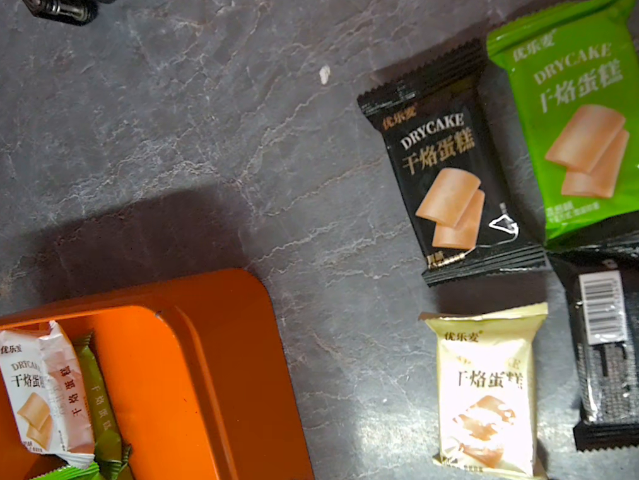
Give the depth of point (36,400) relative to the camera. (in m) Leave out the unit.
0.292
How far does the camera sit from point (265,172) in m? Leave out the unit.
0.230
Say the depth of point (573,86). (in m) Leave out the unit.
0.142
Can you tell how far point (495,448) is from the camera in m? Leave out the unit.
0.174
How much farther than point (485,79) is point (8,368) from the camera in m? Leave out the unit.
0.129
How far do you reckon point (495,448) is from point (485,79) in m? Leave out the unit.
0.150
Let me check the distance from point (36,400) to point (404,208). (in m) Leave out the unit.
0.247
